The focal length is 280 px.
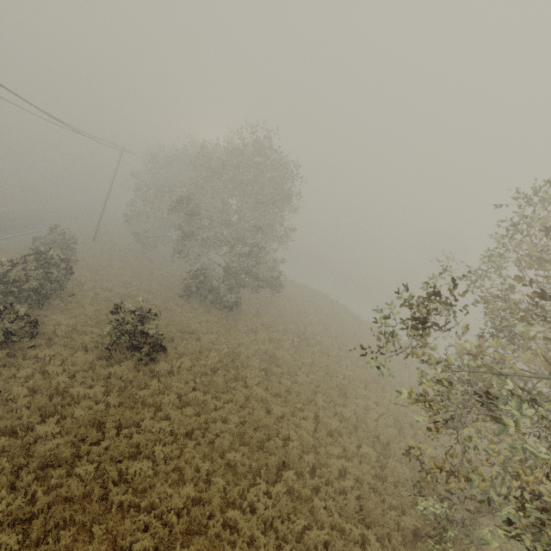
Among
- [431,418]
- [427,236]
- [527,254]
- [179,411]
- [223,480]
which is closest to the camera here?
[431,418]

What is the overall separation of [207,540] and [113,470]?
322cm

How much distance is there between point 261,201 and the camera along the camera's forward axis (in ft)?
73.4

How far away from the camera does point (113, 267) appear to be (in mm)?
26531

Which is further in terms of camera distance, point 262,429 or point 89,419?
point 262,429

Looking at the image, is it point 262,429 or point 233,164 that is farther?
point 233,164

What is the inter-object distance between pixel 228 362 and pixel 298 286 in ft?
93.4

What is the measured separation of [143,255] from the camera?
3416cm

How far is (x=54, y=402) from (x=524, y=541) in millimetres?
13413

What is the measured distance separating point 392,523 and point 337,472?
204 centimetres

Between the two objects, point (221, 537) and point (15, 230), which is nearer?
point (221, 537)

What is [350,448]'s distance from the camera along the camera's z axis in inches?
459

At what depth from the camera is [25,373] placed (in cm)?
1059

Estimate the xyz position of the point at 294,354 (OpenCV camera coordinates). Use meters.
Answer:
(1.26, 5.37, 18.78)

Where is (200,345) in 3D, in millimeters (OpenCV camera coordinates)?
(-4537, 4226, 16594)

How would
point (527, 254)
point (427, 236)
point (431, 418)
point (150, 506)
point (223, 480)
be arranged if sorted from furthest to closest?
point (427, 236) → point (223, 480) → point (150, 506) → point (527, 254) → point (431, 418)

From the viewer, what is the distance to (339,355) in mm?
21750

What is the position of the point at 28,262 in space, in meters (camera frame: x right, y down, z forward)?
(-13.59, -0.74, 15.18)

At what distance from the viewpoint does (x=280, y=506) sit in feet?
27.6

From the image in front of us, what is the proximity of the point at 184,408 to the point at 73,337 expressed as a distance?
7001mm

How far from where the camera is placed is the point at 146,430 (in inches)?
380
